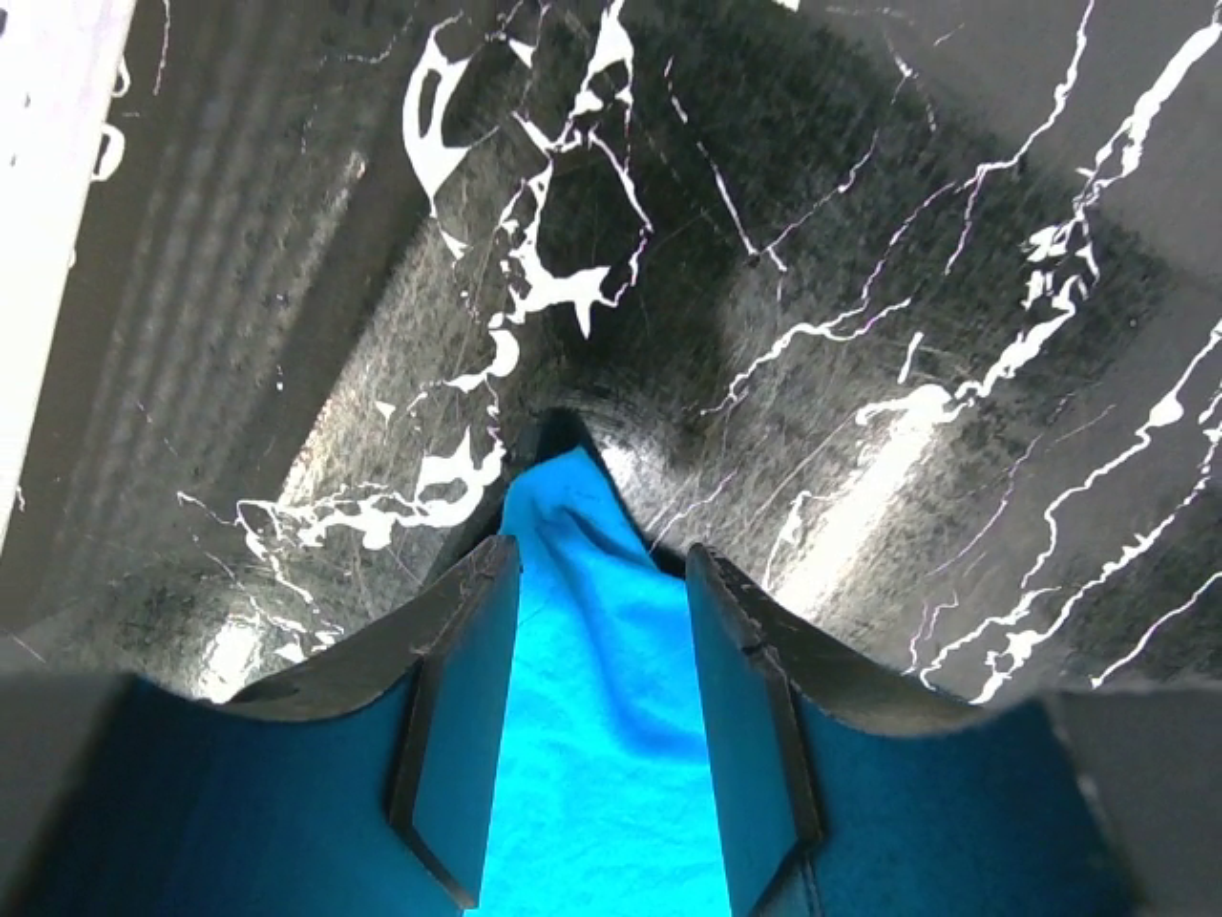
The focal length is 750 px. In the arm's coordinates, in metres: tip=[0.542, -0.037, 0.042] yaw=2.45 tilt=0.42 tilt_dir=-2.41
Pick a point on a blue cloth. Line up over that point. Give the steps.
Blue cloth: pixel (604, 816)
Going straight down, the gripper lands at: (598, 504)
Error right in the picture ≈ 0.002 m
Error up in the picture ≈ -0.107 m
Picture right, in the arm's axes = (cos(yaw), sin(yaw)) = (cos(2.45), sin(2.45)) = (-0.770, 0.638)
Picture up, in the arm's axes = (-sin(yaw), cos(yaw)) = (-0.638, -0.770)
Move = error right × picture right + error up × picture up = 0.002 × (-0.770, 0.638) + (-0.107) × (-0.638, -0.770) = (0.067, 0.084) m
Target = tip + move = (0.542, -0.037) + (0.067, 0.084) = (0.609, 0.047) m
Distance to move = √(0.067² + 0.084²) = 0.107 m
Already lined up (within 0.02 m)? 0.107 ≥ 0.02, so no
